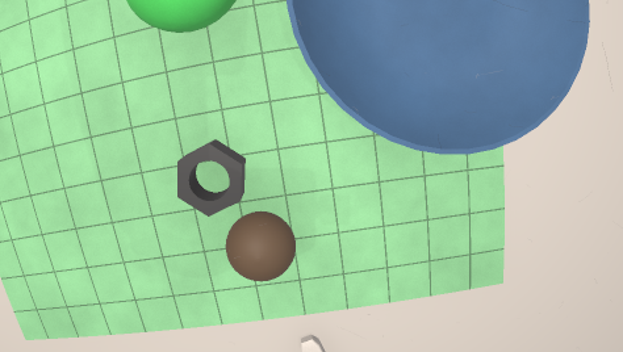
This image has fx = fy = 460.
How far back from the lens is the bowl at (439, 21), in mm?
265

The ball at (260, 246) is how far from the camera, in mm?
254

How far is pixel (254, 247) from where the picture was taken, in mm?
254

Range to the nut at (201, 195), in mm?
275

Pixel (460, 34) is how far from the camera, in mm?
267

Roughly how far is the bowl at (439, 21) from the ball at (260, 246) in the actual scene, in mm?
172

